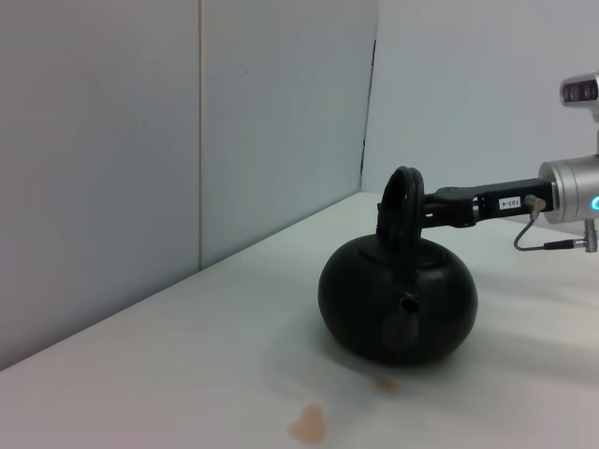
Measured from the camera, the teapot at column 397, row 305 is 423 millimeters away.
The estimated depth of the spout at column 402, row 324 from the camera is 424 millimeters.
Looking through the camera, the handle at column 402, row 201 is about 438 millimeters away.
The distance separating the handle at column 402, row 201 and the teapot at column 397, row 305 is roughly 80 millimeters.
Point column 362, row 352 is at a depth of 459 millimeters.
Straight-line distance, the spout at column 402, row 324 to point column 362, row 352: 52 millimeters.
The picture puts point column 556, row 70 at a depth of 756 millimeters.
